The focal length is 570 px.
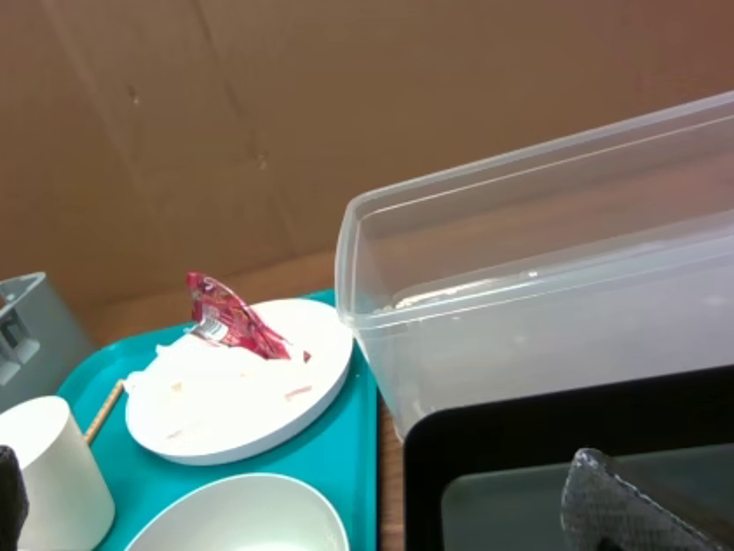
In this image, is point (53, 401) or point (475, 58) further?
point (475, 58)

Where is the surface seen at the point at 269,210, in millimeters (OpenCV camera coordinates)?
(-110, -73, 623)

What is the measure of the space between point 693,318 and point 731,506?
8.2 cm

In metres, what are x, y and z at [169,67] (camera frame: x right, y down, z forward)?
(-0.198, -0.209, 0.544)

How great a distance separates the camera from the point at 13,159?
598 millimetres

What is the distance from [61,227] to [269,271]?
26.1 cm

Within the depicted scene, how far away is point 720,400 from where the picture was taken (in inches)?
11.37

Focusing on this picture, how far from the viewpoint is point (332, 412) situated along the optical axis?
0.387m

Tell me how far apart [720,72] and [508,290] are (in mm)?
417

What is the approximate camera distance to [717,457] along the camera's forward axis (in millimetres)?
285

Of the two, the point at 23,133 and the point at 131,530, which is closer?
the point at 131,530

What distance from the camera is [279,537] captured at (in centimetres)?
30.3

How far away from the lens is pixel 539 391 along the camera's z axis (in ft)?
1.030

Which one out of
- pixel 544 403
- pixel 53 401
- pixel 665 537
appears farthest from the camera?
pixel 53 401

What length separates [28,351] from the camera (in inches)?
19.18

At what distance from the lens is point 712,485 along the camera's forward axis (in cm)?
27.4

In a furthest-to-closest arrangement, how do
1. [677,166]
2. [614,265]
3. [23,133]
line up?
[23,133] → [677,166] → [614,265]

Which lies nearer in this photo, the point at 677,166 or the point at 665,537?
the point at 665,537

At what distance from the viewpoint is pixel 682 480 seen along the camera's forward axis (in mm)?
280

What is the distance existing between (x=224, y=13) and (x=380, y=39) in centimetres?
15.1

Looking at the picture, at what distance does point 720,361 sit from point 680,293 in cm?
5.4

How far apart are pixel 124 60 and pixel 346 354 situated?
37.8cm

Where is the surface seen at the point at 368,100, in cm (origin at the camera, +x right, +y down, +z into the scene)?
(0.0, -17.3, 56.2)
